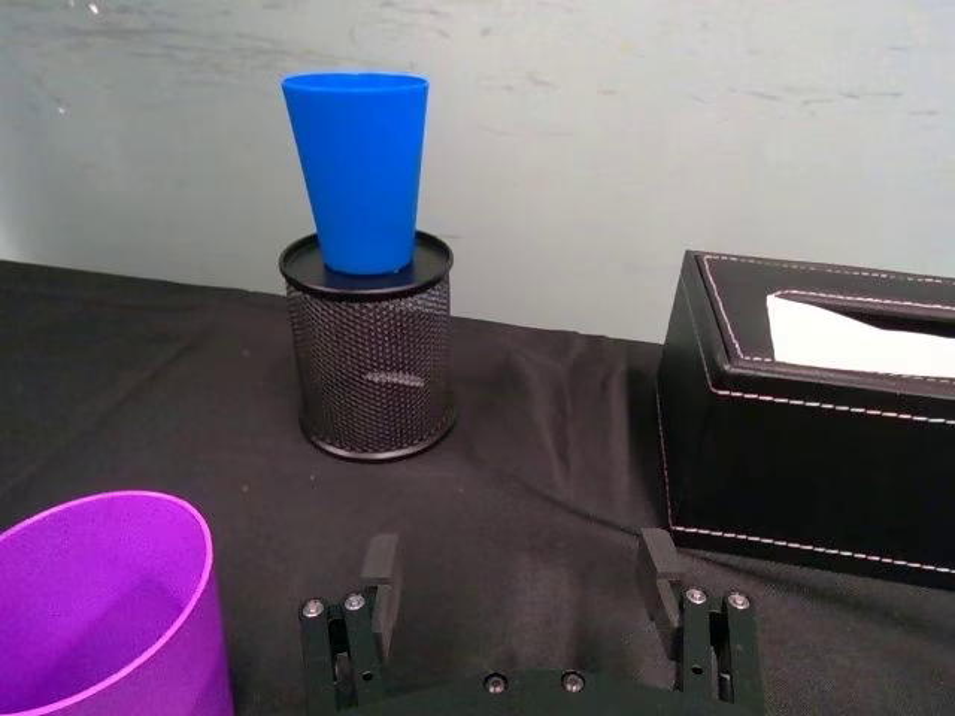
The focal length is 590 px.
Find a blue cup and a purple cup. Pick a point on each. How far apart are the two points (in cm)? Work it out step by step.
Blue cup: pixel (355, 120), depth ≈ 23.1 cm
Purple cup: pixel (111, 622), depth ≈ 18.5 cm
Gap across the image ≈ 19.1 cm
Depth gap = 23.1 - 18.5 = 4.6 cm
Total distance = √(gap across the image² + depth gap²) = √(19.1² + 4.6²) = 19.6 cm
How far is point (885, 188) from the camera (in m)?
0.621
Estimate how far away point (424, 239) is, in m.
0.311
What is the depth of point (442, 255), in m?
0.295
